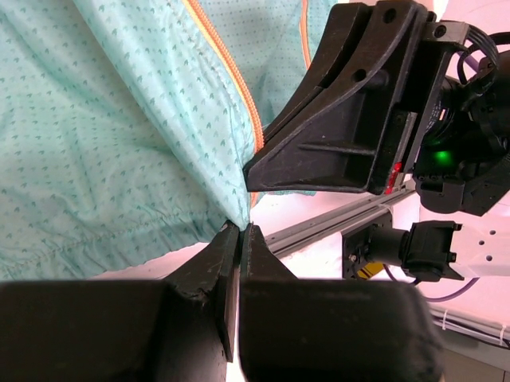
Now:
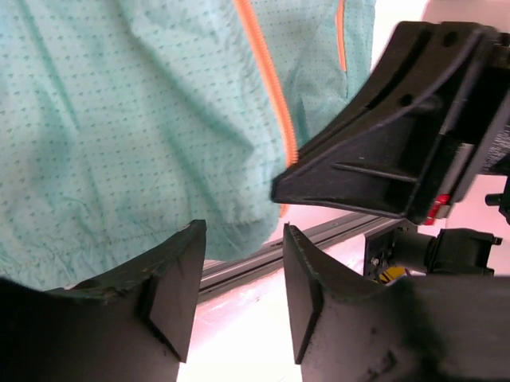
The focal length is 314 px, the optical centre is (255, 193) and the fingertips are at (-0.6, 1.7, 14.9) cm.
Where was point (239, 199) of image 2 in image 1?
[214, 192]
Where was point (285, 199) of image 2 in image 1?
[258, 187]
